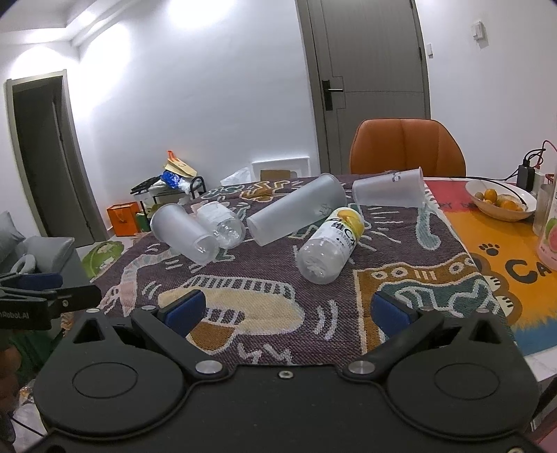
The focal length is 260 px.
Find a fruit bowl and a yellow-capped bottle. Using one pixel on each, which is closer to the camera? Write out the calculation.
Fruit bowl: pixel (501, 200), depth ≈ 43.2 cm
Yellow-capped bottle: pixel (331, 248), depth ≈ 32.2 cm
Comparison: 32.2 < 43.2
Closer: yellow-capped bottle
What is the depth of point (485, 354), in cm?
4.9
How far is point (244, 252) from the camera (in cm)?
44.2
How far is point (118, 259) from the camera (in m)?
0.48
